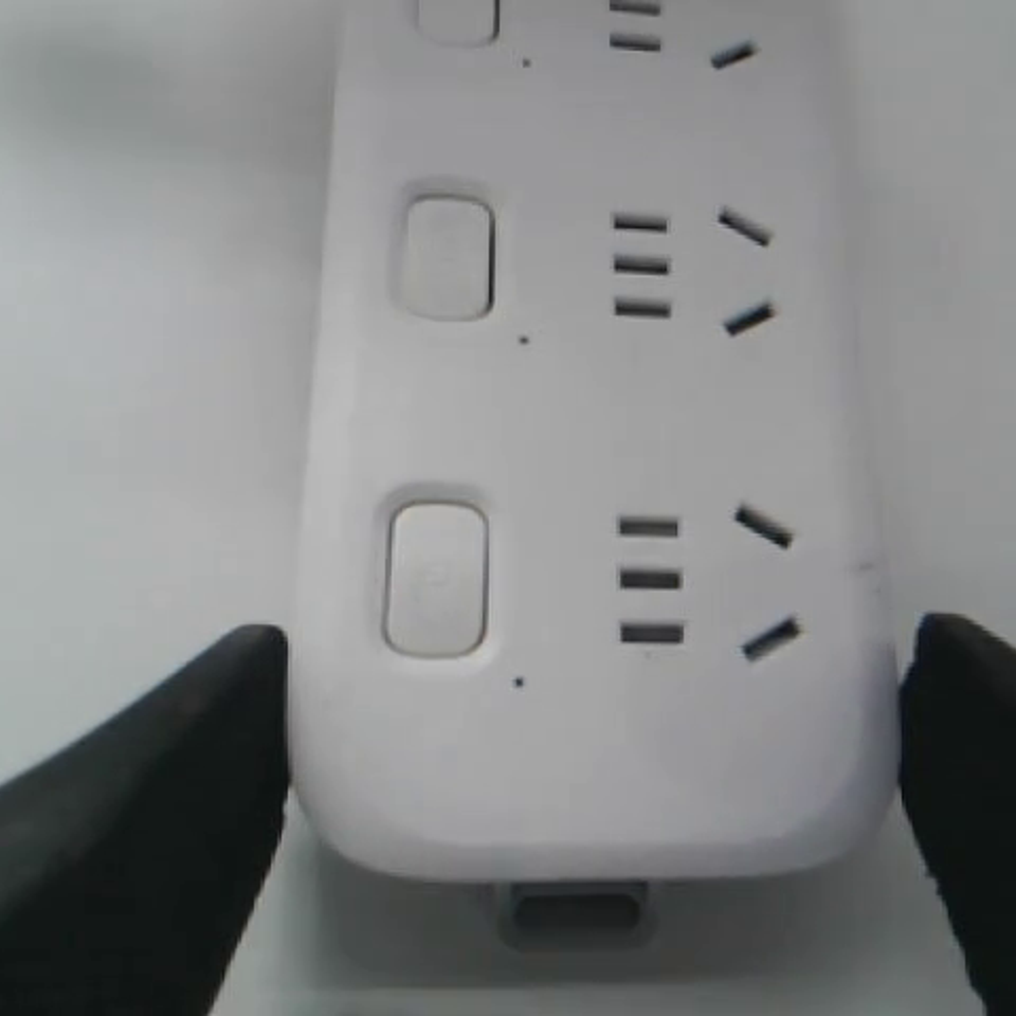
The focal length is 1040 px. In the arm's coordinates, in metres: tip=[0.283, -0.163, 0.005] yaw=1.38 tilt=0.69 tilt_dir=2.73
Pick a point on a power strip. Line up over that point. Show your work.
Power strip: pixel (595, 655)
Going straight down, the gripper lands at: (603, 738)
Gap right in the picture ~ -0.002 m
Gap up in the picture ~ 0.009 m
Picture right, in the arm's axes = (cos(yaw), sin(yaw)) = (cos(1.38), sin(1.38)) = (0.190, 0.982)
Picture up, in the arm's axes = (-sin(yaw), cos(yaw)) = (-0.982, 0.190)
Move = gap right * picture right + gap up * picture up = -0.002 * (0.190, 0.982) + 0.009 * (-0.982, 0.190) = (-0.009, 0.000) m
Goal = tip + move = (0.283, -0.163) + (-0.009, 0.000) = (0.274, -0.163) m
Length of the move = sqrt((-0.009)**2 + 0.000**2) = 0.009 m
Lined up before moving (within 0.02 m)? 0.009 < 0.02, so yes
